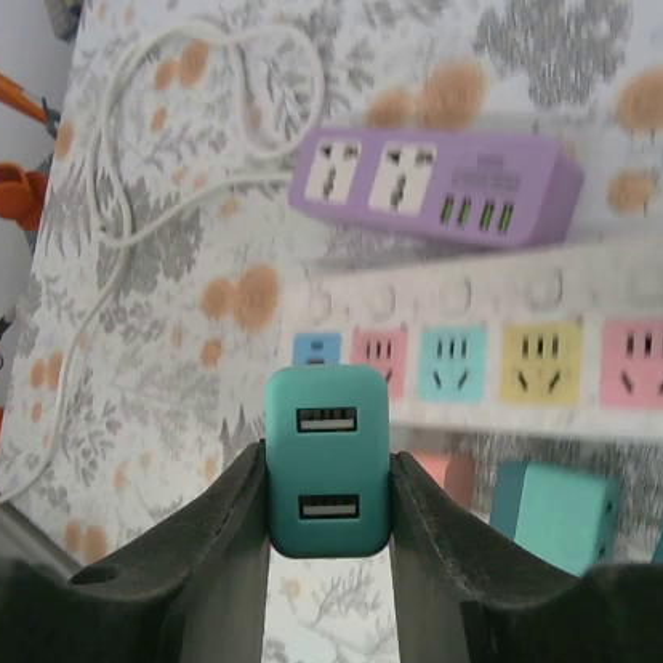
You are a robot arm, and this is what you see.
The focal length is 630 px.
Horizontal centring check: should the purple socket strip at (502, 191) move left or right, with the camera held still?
Left
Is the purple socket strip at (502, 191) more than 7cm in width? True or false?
False
